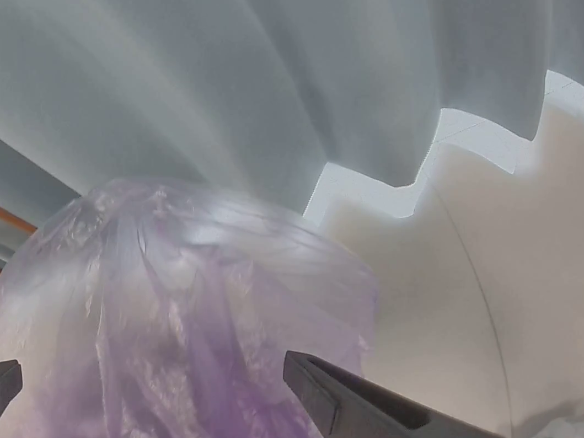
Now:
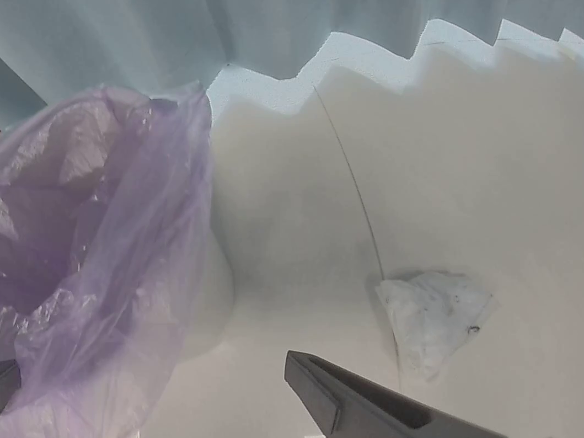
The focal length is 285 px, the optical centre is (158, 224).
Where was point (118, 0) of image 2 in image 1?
[210, 132]
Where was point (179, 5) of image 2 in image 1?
[276, 115]
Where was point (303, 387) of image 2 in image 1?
on the gripper
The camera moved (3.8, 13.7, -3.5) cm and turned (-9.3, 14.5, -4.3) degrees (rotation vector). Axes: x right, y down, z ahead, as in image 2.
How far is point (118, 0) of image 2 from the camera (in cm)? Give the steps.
Same point in image 1: (210, 132)
Lens distortion: too large to triangulate
Estimated depth: about 28.1 cm
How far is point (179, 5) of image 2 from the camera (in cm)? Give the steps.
Same point in image 1: (276, 115)
Lens distortion: too large to triangulate
Estimated depth: about 33.3 cm
